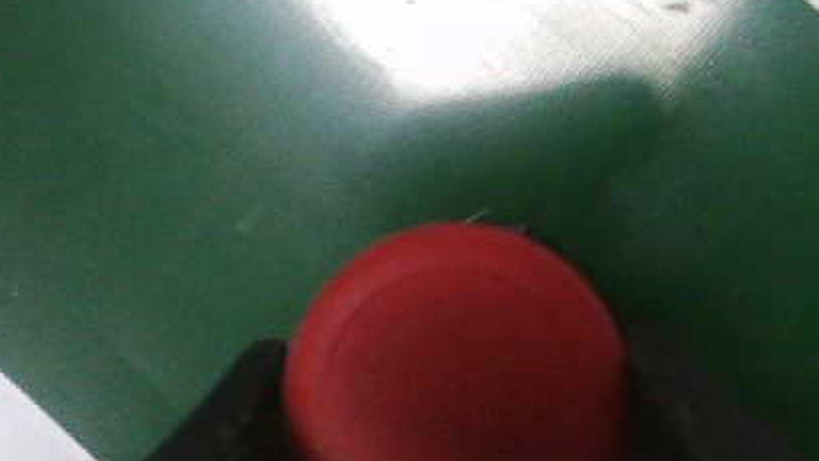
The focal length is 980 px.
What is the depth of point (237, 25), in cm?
18.4
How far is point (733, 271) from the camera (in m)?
0.177
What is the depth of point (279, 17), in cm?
18.3
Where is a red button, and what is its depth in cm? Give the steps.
Location: (457, 369)
Opposite edges: (287, 404), (627, 404)
Size in the image = 627 - 287 = 340 px
Physical size ≈ 3.4 cm
Distance = focal length · physical size / size in the image = 980 · 3.4 / 340 = 9.8 cm
